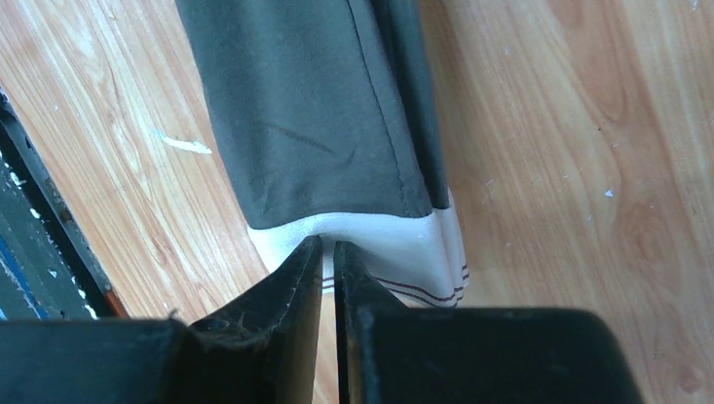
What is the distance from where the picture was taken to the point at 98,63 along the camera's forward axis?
0.186m

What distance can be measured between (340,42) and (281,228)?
0.213ft

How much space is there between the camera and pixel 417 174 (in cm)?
12.5

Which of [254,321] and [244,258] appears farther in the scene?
[244,258]

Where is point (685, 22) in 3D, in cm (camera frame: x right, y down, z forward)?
(7.8, -4.3, 10.0)

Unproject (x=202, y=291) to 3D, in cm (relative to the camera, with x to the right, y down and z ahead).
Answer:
(-7.9, 4.6, 21.1)

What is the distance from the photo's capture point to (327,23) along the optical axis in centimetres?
12.0

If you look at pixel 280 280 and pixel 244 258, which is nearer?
pixel 280 280

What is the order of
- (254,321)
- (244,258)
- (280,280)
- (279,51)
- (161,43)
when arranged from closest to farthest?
1. (254,321)
2. (280,280)
3. (279,51)
4. (161,43)
5. (244,258)

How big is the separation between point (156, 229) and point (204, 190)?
45 millimetres

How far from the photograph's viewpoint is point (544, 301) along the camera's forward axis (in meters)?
0.139

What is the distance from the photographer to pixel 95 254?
0.241 m

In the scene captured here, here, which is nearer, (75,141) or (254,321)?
(254,321)

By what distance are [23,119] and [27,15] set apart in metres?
0.060

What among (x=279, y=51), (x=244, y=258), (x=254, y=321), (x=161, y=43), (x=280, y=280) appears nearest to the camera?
(x=254, y=321)

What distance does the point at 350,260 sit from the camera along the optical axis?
12.0cm

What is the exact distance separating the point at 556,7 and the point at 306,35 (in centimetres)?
6.9

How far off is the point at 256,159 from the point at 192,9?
0.052m

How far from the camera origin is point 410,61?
11.9cm

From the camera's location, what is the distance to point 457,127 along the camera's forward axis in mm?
131

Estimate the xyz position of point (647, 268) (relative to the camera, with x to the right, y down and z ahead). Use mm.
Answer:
(84, 19, 123)

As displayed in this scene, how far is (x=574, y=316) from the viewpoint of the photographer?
3.5 centimetres

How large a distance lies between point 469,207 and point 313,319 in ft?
0.204
